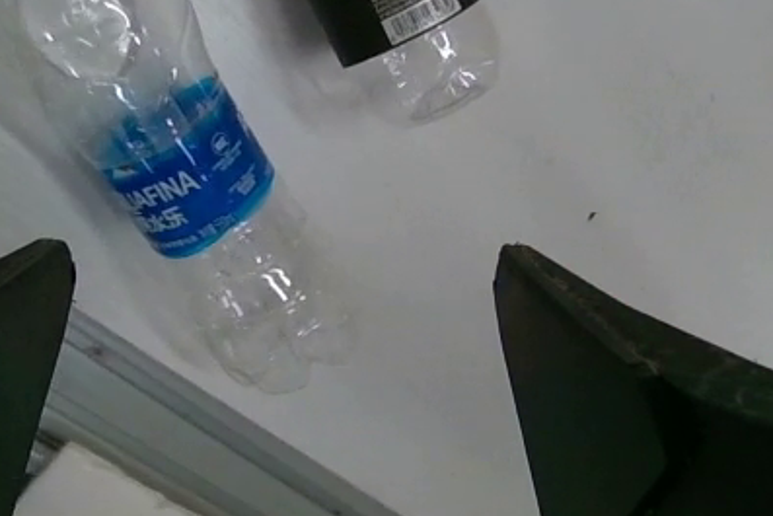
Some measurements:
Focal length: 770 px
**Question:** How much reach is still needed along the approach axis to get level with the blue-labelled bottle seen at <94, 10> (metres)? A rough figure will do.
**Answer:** 0.13

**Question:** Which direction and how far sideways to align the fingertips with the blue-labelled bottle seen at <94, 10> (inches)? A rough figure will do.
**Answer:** left 3

